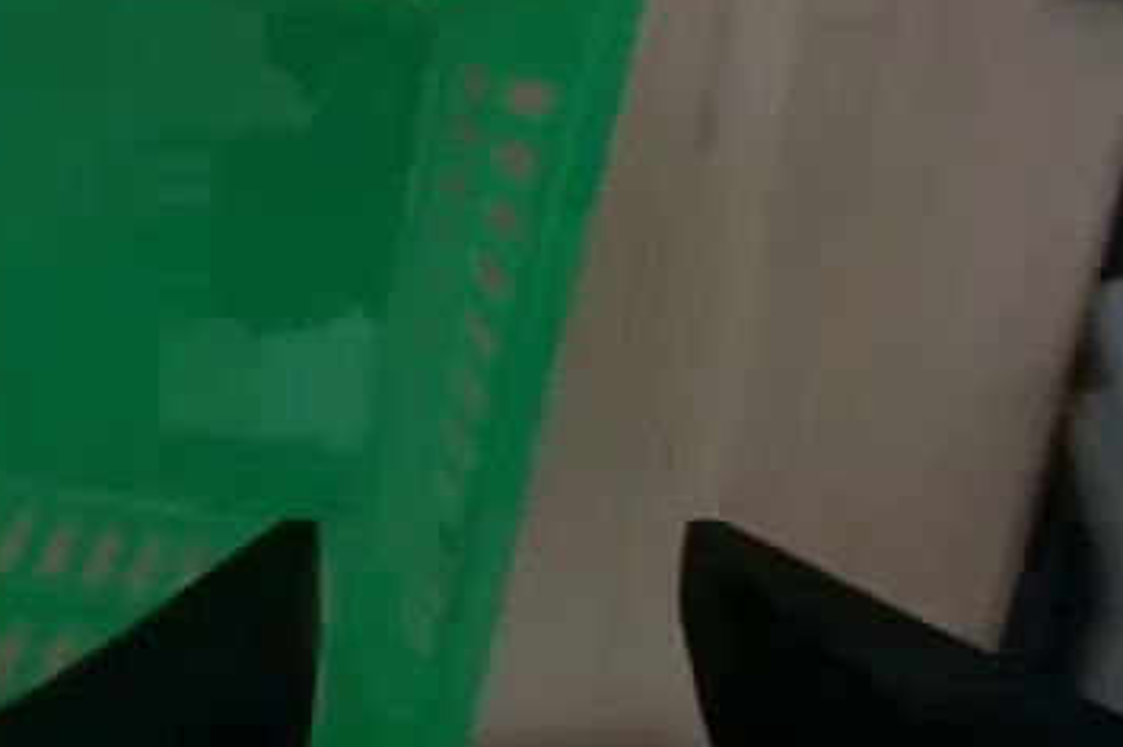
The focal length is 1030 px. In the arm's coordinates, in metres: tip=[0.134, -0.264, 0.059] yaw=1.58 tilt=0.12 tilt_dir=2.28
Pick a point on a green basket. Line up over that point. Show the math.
Green basket: at (1, 154)
Spot straight below the gripper: (490, 508)
Offset right in the picture ≈ -0.071 m
Offset up in the picture ≈ 0.041 m
Picture right, in the arm's axes = (cos(yaw), sin(yaw)) = (cos(1.58), sin(1.58)) = (-0.009, 1.000)
Picture up, in the arm's axes = (-sin(yaw), cos(yaw)) = (-1.000, -0.009)
Move = offset right · picture right + offset up · picture up = -0.071 · (-0.009, 1.000) + 0.041 · (-1.000, -0.009) = (-0.040, -0.071) m
New position = tip + move = (0.134, -0.264) + (-0.040, -0.071) = (0.094, -0.335) m
Length of the move = √((-0.040)² + (-0.071)²) = 0.081 m
Lined up before the move (within 0.02 m)? 0.081 ≥ 0.02, so no
